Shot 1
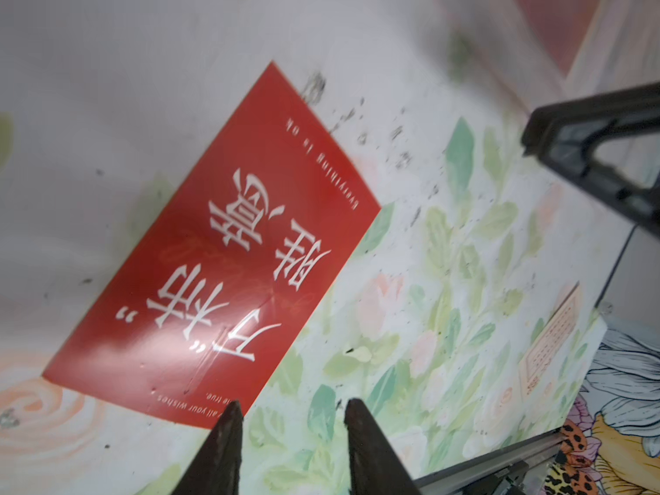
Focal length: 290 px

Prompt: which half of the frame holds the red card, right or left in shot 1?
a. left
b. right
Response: a

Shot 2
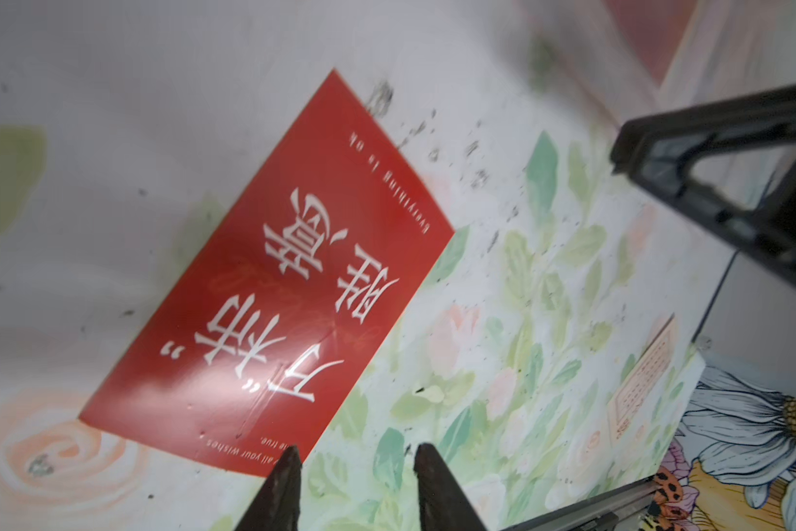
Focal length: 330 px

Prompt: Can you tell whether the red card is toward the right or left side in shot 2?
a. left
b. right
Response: a

